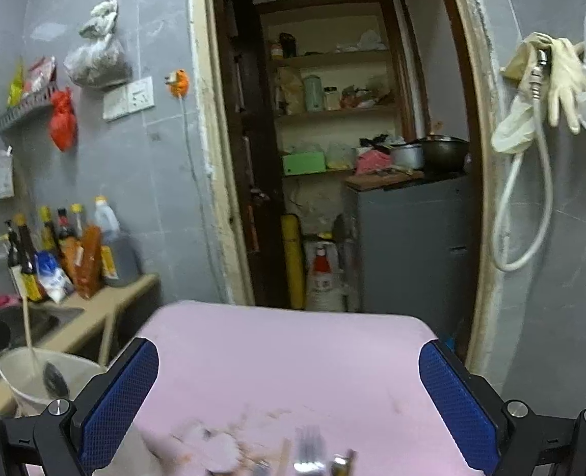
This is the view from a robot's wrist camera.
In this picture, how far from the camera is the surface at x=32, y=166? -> Looks like 31.3 in.
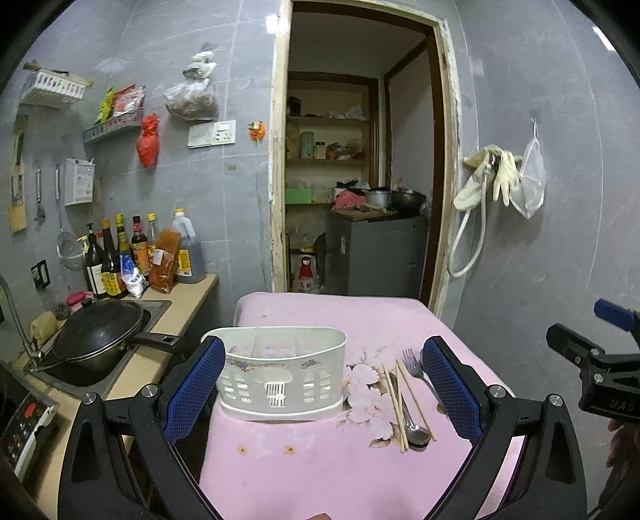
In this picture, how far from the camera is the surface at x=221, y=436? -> Looks like 10.4 in.
